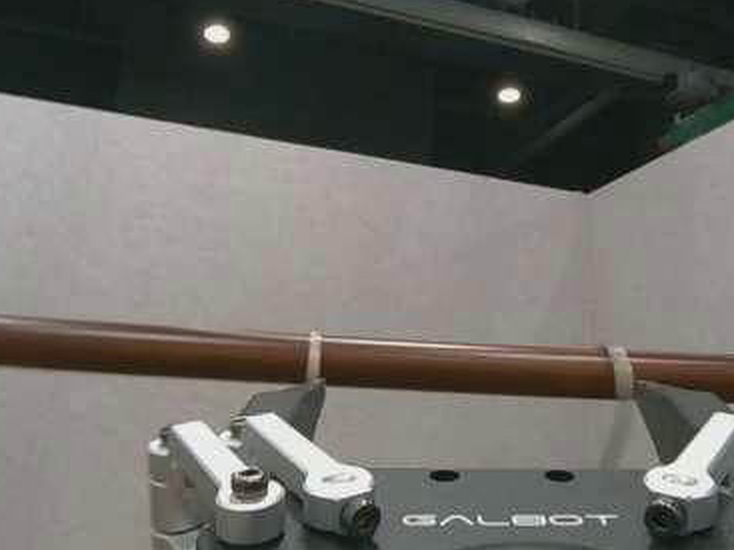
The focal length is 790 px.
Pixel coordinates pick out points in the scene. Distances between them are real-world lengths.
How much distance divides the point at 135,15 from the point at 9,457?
2.313 metres

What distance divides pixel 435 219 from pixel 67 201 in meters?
1.009

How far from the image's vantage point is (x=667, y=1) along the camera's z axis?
401.1cm

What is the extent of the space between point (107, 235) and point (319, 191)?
582 mm

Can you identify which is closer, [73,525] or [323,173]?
[73,525]

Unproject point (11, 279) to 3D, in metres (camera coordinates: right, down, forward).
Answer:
(-0.878, 0.005, 2.041)

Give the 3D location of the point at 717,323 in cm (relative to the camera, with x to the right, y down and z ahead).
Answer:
(62.6, 8.6, 135.3)

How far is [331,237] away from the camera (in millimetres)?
2288

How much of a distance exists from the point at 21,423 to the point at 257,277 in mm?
671

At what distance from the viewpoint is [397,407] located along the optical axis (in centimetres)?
210.1

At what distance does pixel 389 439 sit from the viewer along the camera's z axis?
208.8 cm

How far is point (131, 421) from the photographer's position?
6.823 ft

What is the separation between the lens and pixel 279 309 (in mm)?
2224

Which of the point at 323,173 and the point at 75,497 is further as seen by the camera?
the point at 323,173

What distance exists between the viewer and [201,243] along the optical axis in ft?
7.160

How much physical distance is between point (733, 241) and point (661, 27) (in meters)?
3.404

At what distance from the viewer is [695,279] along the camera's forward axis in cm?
131.6

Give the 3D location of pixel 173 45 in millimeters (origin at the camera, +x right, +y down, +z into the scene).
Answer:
(-879, -1057, 3615)

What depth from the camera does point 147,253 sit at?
2.141m

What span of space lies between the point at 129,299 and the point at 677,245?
55.24 inches
